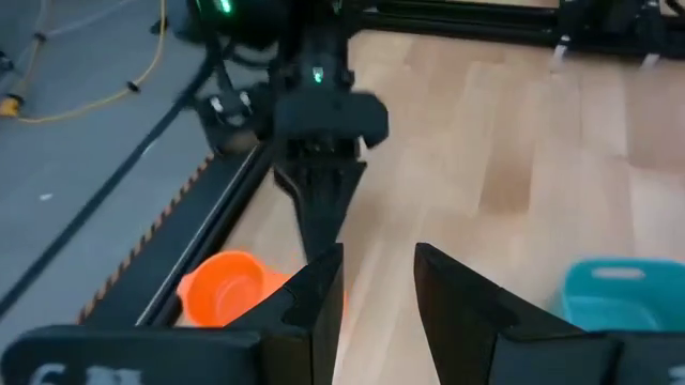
**From the viewpoint of this shot, is point (350, 278) under 7 in away?**
no

**From the viewpoint of this shot, is point (206, 322) under 5 in away?**
no

**From the viewpoint of this shot, is point (162, 32) under 45 in away?**
no

**From the viewpoint of this shot, is point (471, 120) under 40 in away?**
yes

